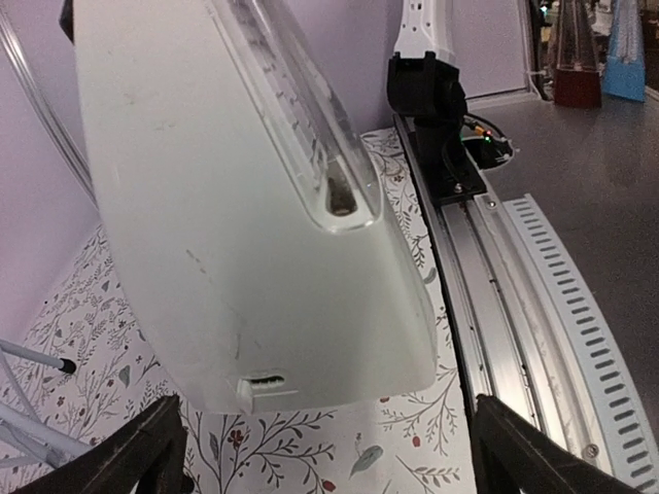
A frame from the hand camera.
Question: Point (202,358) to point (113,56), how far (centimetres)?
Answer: about 10.1 centimeters

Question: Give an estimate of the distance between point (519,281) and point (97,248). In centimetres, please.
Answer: about 74.6 centimeters

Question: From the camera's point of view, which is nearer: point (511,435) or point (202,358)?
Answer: point (511,435)

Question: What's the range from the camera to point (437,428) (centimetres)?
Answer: about 21.8 centimeters

